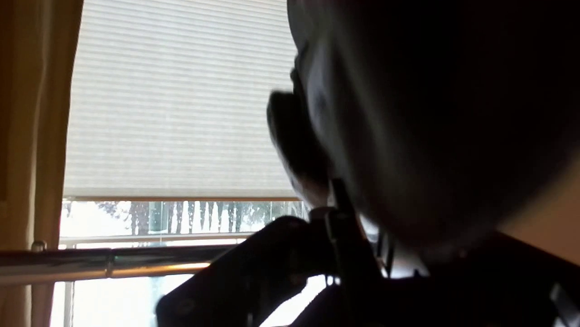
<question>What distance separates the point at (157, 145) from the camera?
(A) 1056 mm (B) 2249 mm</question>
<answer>A</answer>
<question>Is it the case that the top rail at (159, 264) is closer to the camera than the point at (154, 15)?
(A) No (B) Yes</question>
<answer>B</answer>
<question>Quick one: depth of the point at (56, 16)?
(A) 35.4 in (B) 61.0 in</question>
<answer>A</answer>
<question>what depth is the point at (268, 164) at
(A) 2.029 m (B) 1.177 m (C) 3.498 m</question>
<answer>B</answer>
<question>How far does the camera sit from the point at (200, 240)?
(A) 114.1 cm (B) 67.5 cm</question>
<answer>A</answer>
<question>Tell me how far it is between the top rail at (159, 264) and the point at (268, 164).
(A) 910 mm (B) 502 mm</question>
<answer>A</answer>
